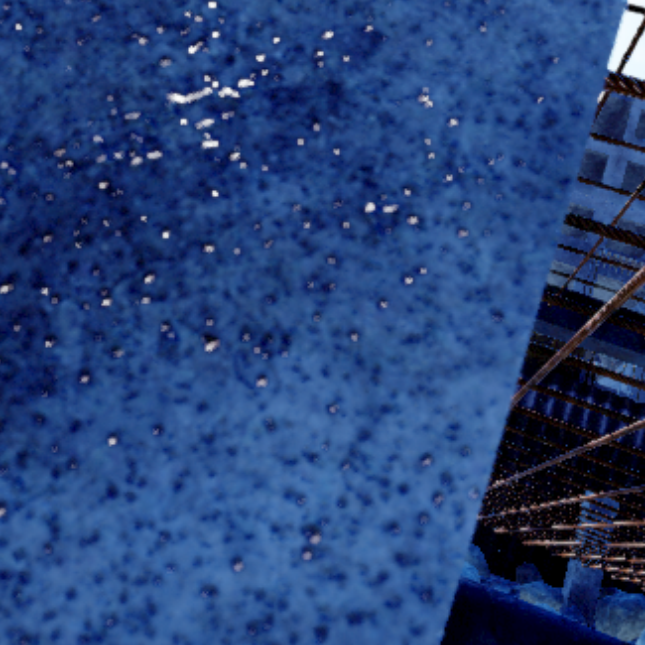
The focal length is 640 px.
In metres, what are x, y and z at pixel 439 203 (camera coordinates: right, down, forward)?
(0.08, -0.08, 0.43)

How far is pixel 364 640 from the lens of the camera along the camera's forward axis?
0.35 meters

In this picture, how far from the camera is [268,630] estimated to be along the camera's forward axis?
1.17 ft

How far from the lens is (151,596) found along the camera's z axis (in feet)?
1.20

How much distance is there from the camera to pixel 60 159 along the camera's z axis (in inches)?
18.3

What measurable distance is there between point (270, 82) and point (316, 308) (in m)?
0.19

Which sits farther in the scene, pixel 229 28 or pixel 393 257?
pixel 229 28

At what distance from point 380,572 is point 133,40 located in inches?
16.7

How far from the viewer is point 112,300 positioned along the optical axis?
1.40 feet

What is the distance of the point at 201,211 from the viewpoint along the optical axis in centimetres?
44

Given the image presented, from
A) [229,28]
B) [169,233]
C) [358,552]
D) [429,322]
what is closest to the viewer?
[358,552]

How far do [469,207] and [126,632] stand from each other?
331 mm

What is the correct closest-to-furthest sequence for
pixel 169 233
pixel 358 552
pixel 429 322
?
pixel 358 552 < pixel 429 322 < pixel 169 233

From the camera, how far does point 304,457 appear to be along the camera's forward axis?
1.26 ft

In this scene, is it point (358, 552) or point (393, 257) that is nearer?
point (358, 552)

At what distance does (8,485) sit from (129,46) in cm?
33

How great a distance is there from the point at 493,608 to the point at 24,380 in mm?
3072

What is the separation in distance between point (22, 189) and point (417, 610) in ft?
1.25

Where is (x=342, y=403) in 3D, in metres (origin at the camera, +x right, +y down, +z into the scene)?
(0.01, 0.05, 0.39)

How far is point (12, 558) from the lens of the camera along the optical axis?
379 millimetres

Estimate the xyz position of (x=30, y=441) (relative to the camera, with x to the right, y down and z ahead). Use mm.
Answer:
(-176, 72, 400)

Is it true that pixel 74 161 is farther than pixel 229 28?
No

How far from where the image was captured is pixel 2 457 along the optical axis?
0.40m
